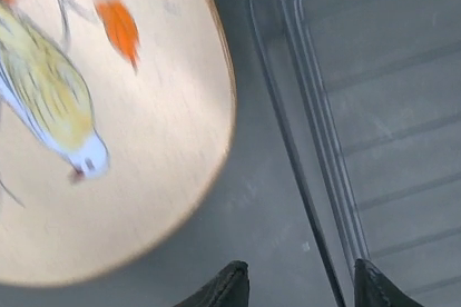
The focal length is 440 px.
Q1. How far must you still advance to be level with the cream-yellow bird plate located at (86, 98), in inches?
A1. 3.4

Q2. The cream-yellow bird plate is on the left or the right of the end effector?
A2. left

